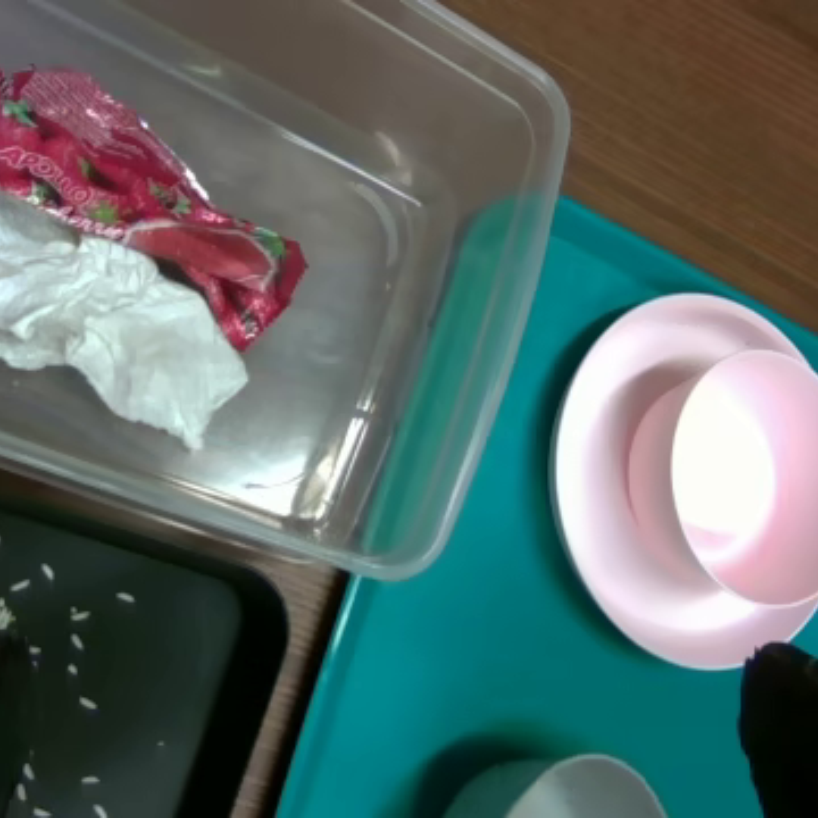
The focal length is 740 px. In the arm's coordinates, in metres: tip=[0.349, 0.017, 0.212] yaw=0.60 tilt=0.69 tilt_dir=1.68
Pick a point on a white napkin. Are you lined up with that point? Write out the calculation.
White napkin: at (55, 298)
Going straight down, the gripper lands at: (192, 566)
Error right in the picture ≈ -0.054 m
Error up in the picture ≈ 0.094 m
Picture right, in the arm's axes = (cos(yaw), sin(yaw)) = (cos(0.60), sin(0.60)) = (0.825, 0.565)
Picture up, in the arm's axes = (-sin(yaw), cos(yaw)) = (-0.565, 0.825)
Move = error right × picture right + error up × picture up = -0.054 × (0.825, 0.565) + 0.094 × (-0.565, 0.825) = (-0.098, 0.047) m
Target = tip + move = (0.349, 0.017) + (-0.098, 0.047) = (0.251, 0.064) m
Length of the move = √((-0.098)² + 0.047²) = 0.109 m
Lined up (within 0.02 m)? 0.109 ≥ 0.02, so no
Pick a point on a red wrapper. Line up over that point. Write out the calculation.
Red wrapper: at (30, 126)
Going straight down, the gripper lands at: (192, 566)
Error right in the picture ≈ -0.066 m
Error up in the picture ≈ 0.151 m
Picture right, in the arm's axes = (cos(yaw), sin(yaw)) = (cos(0.60), sin(0.60)) = (0.825, 0.565)
Picture up, in the arm's axes = (-sin(yaw), cos(yaw)) = (-0.565, 0.825)
Move = error right × picture right + error up × picture up = -0.066 × (0.825, 0.565) + 0.151 × (-0.565, 0.825) = (-0.140, 0.087) m
Target = tip + move = (0.349, 0.017) + (-0.140, 0.087) = (0.209, 0.104) m
Length of the move = √((-0.140)² + 0.087²) = 0.165 m
Lined up already (within 0.02 m)? 0.165 ≥ 0.02, so no
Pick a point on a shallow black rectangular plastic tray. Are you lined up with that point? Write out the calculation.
Shallow black rectangular plastic tray: at (176, 662)
Going straight down, the gripper lands at: (192, 566)
Error right in the picture ≈ -0.004 m
Error up in the picture ≈ -0.038 m
Picture right, in the arm's axes = (cos(yaw), sin(yaw)) = (cos(0.60), sin(0.60)) = (0.825, 0.565)
Picture up, in the arm's axes = (-sin(yaw), cos(yaw)) = (-0.565, 0.825)
Move = error right × picture right + error up × picture up = -0.004 × (0.825, 0.565) + (-0.038) × (-0.565, 0.825) = (0.018, -0.034) m
Target = tip + move = (0.349, 0.017) + (0.018, -0.034) = (0.367, -0.017) m
Length of the move = √(0.018² + (-0.034)²) = 0.038 m
Lined up (within 0.02 m)? 0.038 ≥ 0.02, so no
